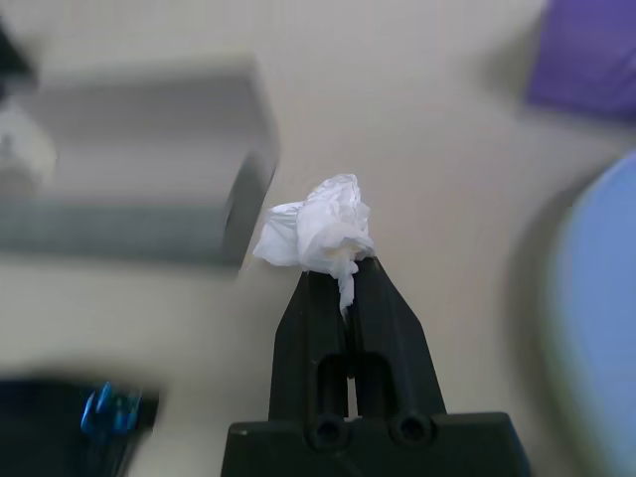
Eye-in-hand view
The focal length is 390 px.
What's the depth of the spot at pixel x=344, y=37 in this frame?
30.5 cm.

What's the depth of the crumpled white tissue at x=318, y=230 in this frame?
11.3 cm.

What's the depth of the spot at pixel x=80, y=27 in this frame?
38.3 cm.

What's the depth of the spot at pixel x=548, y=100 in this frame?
21.0 cm.

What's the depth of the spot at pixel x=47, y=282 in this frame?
18.5 cm.

